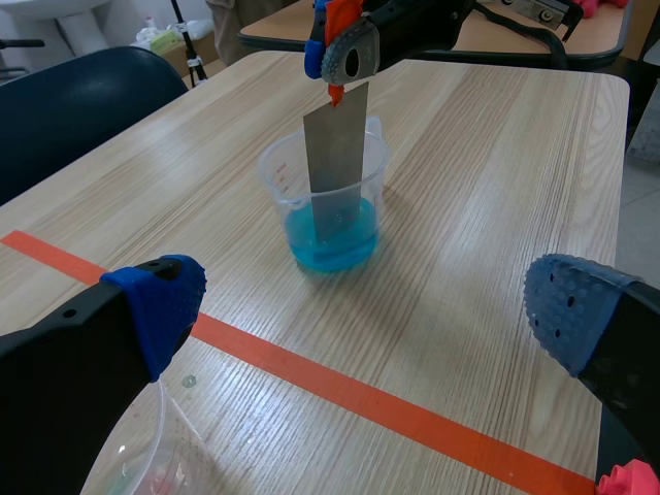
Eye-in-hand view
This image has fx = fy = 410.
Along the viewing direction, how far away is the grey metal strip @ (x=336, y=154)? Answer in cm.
about 25.6 cm
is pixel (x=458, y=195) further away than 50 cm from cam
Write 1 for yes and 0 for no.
0
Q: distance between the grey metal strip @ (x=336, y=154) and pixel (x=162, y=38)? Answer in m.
about 2.031 m
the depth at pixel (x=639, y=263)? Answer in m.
about 1.160 m
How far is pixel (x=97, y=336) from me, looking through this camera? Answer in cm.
about 7.6 cm
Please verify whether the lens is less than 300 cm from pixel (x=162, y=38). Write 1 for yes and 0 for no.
1
